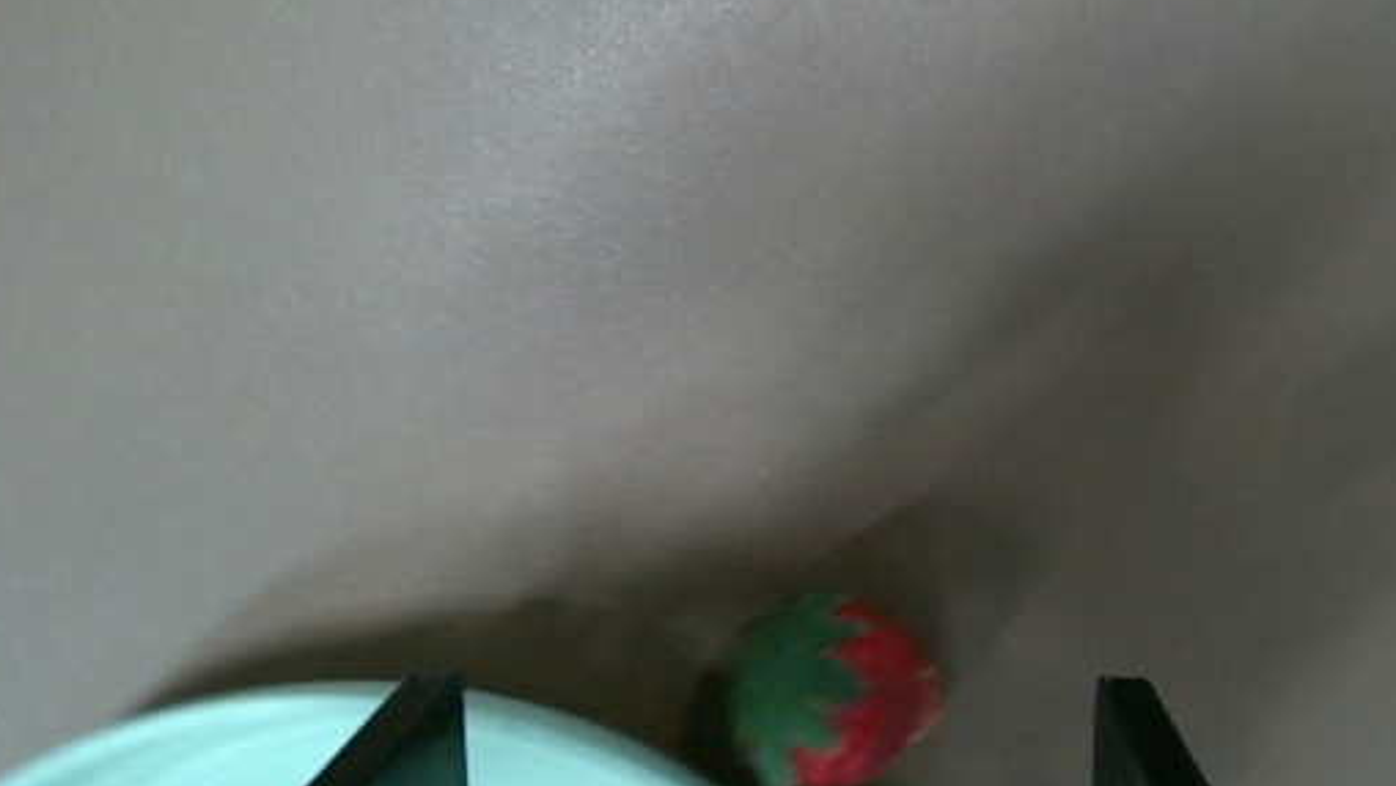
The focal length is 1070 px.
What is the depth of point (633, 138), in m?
0.174
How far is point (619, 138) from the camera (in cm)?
17.4
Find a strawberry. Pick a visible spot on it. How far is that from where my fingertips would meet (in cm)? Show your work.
Where the fingertips would meet: at (782, 700), depth ~ 16.4 cm
Strawberry: at (836, 685), depth ~ 16.3 cm
Ahead = object depth - fingertip depth = 16.3 - 16.4 = -0.1 cm
Right of the fingertips ~ 0.8 cm
Down from the fingertips ~ -0.3 cm
Total distance = sqrt(ahead**2 + right**2 + down**2) = sqrt((-0.1)**2 + 0.8**2 + (-0.3)**2) = 0.9 cm
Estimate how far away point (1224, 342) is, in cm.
17.9
